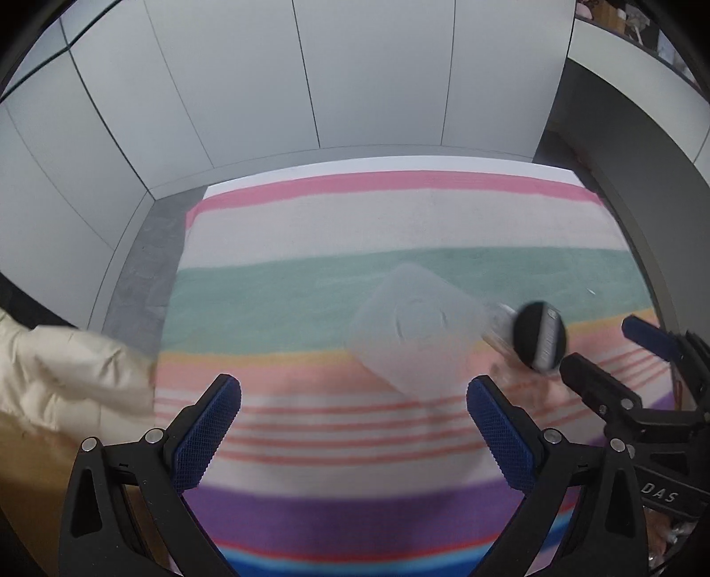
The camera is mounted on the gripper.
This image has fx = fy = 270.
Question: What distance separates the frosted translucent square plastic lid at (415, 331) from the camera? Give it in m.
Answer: The depth is 0.163 metres.

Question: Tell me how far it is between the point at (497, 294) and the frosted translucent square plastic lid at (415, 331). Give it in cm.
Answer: That's roughly 6.6 centimetres.

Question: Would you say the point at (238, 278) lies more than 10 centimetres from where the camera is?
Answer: Yes

